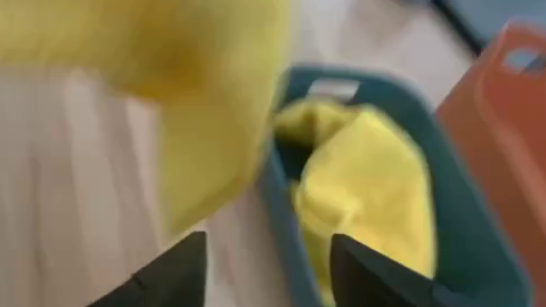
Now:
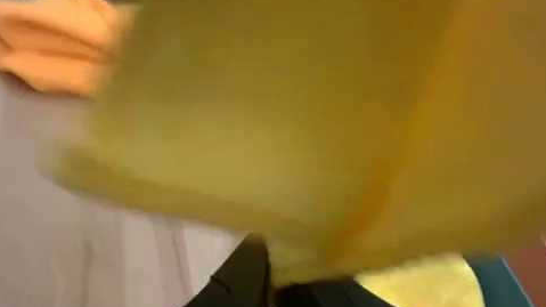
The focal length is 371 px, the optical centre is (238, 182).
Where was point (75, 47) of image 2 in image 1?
out of view
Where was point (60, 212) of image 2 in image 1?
[2, 129]
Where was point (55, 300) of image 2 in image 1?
[5, 211]
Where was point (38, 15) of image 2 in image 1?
out of view
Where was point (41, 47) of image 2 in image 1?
out of view
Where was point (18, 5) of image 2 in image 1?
out of view
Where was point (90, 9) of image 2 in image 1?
out of view
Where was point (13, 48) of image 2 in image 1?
out of view
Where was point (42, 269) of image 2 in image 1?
out of view
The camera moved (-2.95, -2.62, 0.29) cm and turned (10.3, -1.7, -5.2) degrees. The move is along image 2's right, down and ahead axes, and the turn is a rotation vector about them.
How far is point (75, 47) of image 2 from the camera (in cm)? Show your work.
Match in image 1: out of view, so can't triangulate
Depth by eye: about 32.7 cm
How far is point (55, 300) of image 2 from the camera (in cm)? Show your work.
Match in image 1: (5, 211)
Lens distortion: small
Without the rotation = (5, 211) rotated by (-10.3, 1.7, 5.2) degrees = (10, 257)
Disparity in x = 10 - 55 = -45 px
Pixels from centre = 10 - 238 = -228 px
Depth = (focal length * move right - pixels from centre * move ahead) / disparity = (371 * (-2.95) - (-228) * 0.29) / (-45) = (-1094.45 - (-66.12)) / (-45) = -1028.33 / (-45) = 22.9 cm
